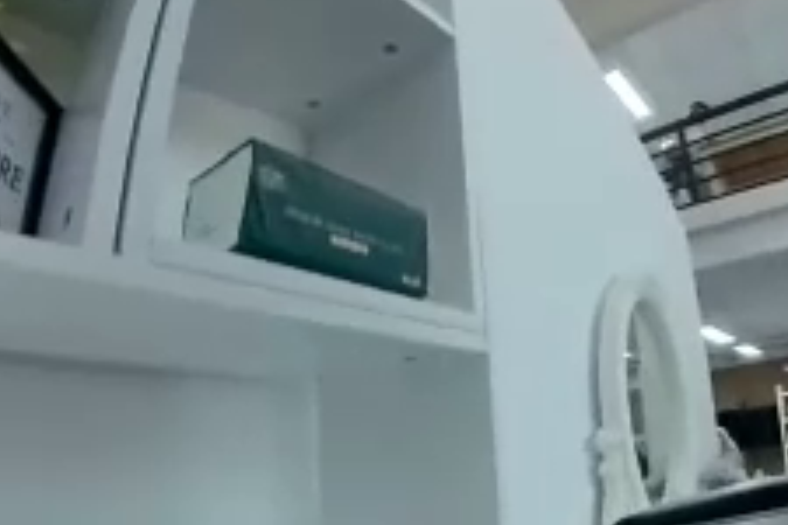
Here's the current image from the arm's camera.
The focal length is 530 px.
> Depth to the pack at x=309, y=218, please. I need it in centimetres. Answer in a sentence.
Measured from the camera, the pack at x=309, y=218 is 31.8 centimetres away.
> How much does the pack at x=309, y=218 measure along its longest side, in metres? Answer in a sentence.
The longest visible dimension of the pack at x=309, y=218 is 0.173 metres.
